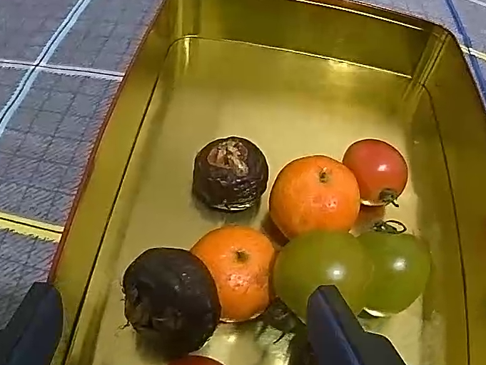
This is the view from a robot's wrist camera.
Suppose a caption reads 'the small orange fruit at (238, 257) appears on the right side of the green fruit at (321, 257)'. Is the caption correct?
No
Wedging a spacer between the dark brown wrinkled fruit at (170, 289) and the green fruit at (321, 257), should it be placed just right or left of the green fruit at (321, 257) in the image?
Left
